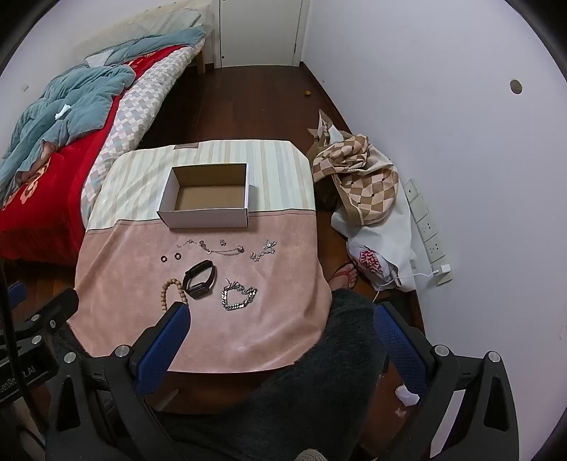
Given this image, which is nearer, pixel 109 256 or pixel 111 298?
pixel 111 298

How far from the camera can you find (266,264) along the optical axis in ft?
1.395

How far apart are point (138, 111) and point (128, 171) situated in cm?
37.2

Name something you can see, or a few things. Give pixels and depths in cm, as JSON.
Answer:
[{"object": "power strip", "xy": [427, 227], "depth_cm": 72.3}, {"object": "sandal", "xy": [346, 273], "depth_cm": 85.4}]

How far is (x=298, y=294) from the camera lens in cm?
40.5

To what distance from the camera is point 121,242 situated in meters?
0.403

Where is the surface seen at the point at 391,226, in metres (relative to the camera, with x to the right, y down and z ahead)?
(0.444, -0.060, 0.808)

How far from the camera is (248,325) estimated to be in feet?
1.219

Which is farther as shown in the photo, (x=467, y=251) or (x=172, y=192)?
(x=467, y=251)

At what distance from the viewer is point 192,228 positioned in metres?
0.442

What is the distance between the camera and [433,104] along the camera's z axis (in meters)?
0.548

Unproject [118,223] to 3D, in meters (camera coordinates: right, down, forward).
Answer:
(-0.386, -0.040, 0.410)

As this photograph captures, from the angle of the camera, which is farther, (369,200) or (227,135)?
(227,135)

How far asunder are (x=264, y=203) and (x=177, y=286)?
10.23 inches

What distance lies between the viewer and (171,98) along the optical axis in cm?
142.9

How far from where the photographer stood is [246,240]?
1.453 ft

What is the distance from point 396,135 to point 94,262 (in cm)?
118.2

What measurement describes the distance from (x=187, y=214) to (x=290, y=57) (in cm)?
241.8
